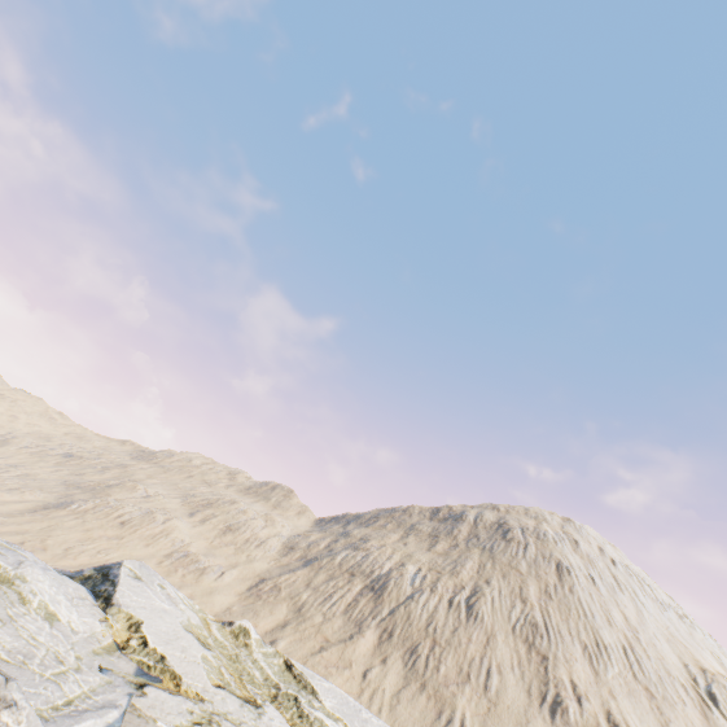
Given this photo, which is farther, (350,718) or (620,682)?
(620,682)

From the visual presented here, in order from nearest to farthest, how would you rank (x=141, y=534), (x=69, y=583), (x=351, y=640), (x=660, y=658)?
1. (x=69, y=583)
2. (x=351, y=640)
3. (x=660, y=658)
4. (x=141, y=534)

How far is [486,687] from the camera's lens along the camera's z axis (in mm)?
45335

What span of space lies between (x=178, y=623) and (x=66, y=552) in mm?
54521

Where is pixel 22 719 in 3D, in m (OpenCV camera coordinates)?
(-5.27, 5.58, 6.52)

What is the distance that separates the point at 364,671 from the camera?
151ft

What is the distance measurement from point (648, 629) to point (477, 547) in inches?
1068

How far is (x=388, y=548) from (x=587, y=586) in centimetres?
3331

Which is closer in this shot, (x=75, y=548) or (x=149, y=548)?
(x=75, y=548)

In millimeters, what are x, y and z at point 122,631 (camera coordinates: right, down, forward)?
(-8085, 9146, 14090)

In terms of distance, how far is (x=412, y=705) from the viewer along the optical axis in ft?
138

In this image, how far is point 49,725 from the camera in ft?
29.2

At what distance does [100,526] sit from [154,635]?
211 ft

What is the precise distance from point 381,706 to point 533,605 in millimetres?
29128

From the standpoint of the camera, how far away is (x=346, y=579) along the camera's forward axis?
6480 cm

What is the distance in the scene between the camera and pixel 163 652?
45.4 ft

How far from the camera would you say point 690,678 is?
54.9m

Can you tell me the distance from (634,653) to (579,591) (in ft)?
34.2

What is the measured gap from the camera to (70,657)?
11493 millimetres

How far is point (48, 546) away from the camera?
56.1m

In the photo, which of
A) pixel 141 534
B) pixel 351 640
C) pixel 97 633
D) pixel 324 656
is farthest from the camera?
pixel 141 534

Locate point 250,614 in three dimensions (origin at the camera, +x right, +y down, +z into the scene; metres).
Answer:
(-14.53, 33.05, 54.01)

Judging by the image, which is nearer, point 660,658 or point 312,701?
point 312,701
